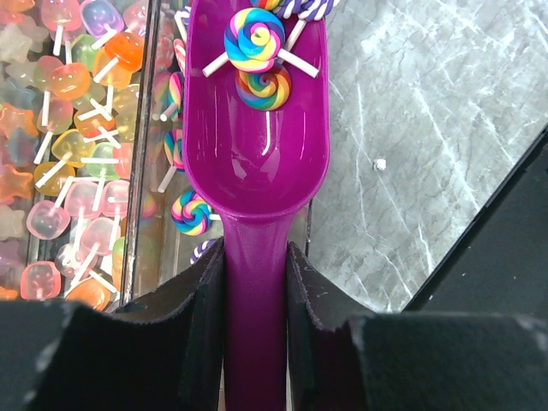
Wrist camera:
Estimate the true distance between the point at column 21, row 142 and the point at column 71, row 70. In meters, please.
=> 0.051
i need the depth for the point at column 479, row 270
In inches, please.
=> 8.7
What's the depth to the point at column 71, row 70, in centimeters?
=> 18.9
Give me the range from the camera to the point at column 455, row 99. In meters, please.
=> 0.225
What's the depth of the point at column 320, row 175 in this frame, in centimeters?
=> 12.6
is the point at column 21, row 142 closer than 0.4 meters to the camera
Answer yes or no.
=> Yes
